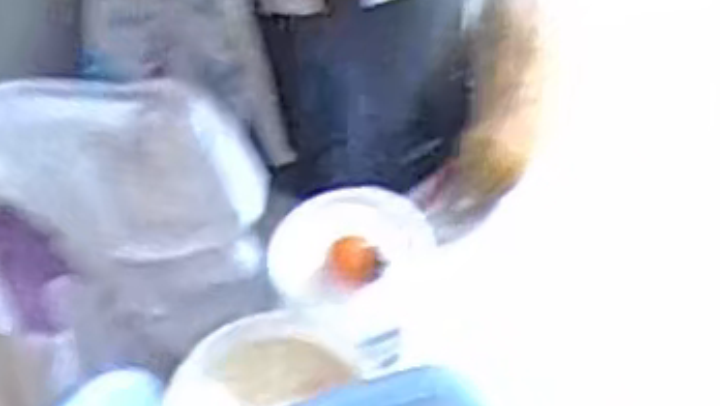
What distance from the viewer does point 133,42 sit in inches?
56.84

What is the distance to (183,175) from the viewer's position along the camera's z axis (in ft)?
4.29

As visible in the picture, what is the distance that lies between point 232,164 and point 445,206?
0.35 metres

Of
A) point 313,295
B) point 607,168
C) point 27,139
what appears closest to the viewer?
point 27,139

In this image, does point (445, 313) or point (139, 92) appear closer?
point (139, 92)

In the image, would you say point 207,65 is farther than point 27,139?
Yes

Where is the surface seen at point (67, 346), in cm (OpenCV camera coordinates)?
(-27.8, 13.7, 128.5)

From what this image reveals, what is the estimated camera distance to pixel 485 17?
1.65 m

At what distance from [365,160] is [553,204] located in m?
0.22

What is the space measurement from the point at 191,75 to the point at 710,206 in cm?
60.8

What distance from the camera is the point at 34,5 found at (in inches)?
63.94

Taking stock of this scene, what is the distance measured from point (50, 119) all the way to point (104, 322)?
205 mm

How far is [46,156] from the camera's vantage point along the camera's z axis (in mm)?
1246

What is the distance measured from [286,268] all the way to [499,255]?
23.4 cm

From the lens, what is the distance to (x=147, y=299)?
4.352ft

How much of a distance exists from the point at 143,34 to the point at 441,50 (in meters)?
0.33

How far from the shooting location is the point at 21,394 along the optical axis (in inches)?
51.58

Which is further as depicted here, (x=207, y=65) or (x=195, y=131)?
(x=207, y=65)

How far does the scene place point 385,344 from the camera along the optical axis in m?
1.40

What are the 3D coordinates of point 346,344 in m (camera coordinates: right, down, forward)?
(-0.014, 0.145, 1.381)

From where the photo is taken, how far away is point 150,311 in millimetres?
1332

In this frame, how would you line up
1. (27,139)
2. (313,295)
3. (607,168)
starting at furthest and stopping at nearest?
1. (607,168)
2. (313,295)
3. (27,139)

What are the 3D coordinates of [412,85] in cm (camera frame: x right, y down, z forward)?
(6.0, -13.3, 153.8)
